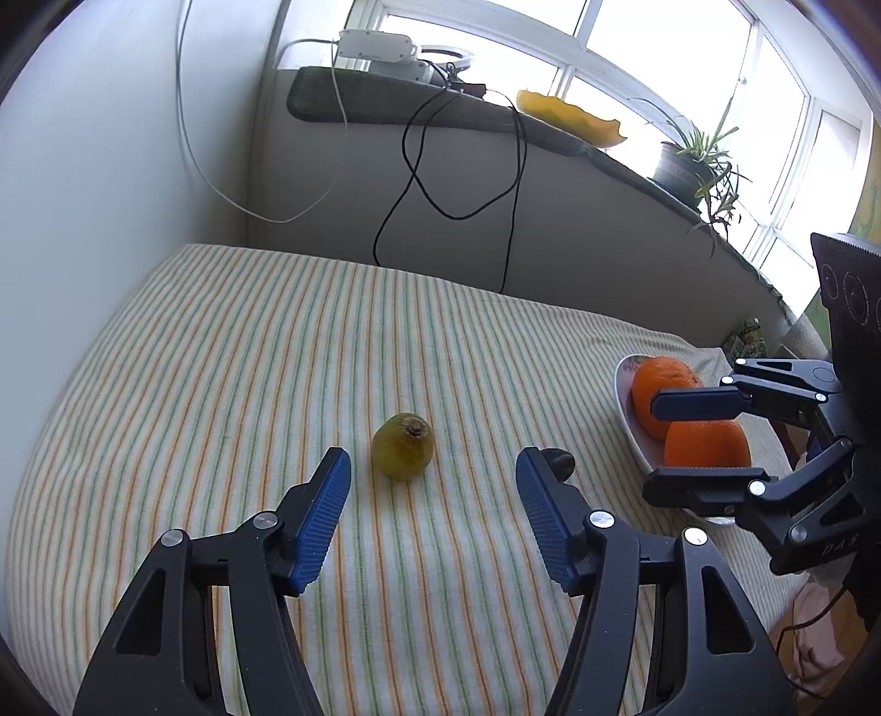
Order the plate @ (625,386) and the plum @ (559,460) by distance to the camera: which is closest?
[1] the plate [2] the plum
2
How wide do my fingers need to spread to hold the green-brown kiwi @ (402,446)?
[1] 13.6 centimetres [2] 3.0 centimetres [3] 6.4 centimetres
2
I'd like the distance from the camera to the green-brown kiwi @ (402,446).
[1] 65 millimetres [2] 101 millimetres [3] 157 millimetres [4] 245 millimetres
3
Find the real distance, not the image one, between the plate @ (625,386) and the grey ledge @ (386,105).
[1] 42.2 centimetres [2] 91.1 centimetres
1
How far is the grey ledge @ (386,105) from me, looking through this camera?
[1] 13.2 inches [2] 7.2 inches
1
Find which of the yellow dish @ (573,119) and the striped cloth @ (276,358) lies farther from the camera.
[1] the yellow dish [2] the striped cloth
1
